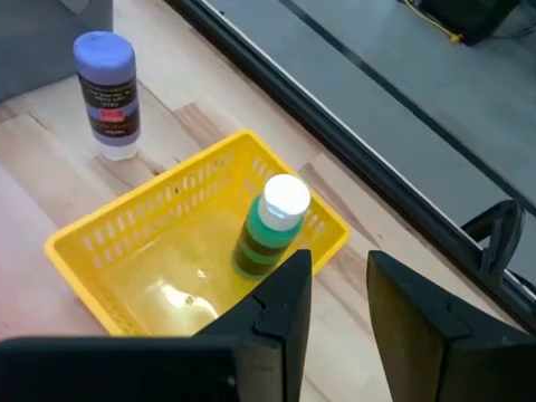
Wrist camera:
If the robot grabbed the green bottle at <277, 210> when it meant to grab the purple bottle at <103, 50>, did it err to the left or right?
right
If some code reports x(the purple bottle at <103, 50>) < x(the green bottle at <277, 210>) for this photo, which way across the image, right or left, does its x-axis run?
right
